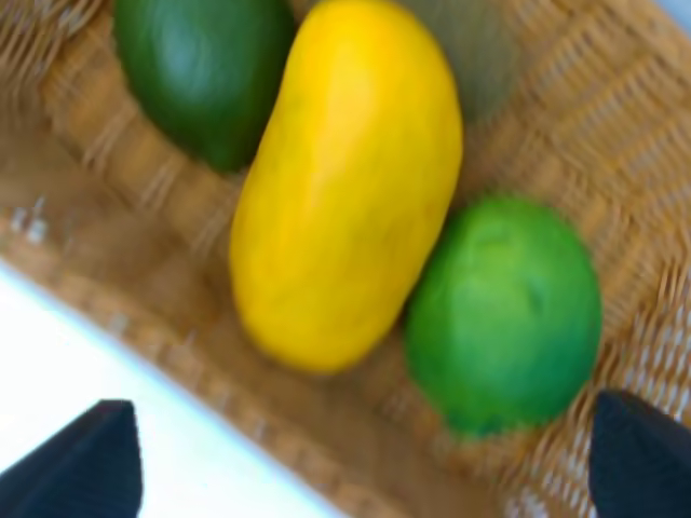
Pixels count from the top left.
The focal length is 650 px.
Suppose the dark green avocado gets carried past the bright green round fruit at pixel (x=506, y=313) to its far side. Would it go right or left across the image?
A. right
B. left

A. right

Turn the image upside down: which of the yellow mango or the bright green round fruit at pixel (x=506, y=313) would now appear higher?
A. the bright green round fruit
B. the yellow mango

A. the bright green round fruit

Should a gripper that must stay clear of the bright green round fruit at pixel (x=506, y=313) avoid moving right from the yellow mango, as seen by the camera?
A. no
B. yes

B. yes

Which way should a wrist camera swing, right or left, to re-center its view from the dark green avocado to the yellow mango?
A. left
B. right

B. right

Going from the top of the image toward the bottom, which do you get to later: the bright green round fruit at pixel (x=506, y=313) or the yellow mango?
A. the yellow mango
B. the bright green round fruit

B. the bright green round fruit

